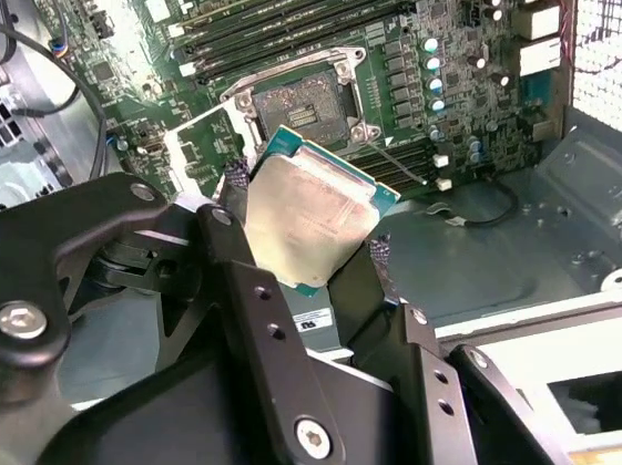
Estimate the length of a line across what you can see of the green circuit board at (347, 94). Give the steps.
Real size ~ 29.8 cm
Edge pixels: (99, 94), (526, 94)
Apparent size = 526 - 99 = 427 px
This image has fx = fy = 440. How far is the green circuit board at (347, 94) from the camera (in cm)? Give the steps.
Distance = focal length * real size / apparent size = 440 * 29.8 / 427 = 30.7 cm
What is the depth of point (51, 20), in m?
0.284
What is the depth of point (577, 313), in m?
0.219
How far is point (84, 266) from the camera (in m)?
0.088
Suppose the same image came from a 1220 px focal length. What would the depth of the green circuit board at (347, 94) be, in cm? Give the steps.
Distance = focal length * real size / apparent size = 1220 * 29.8 / 427 = 85.1 cm
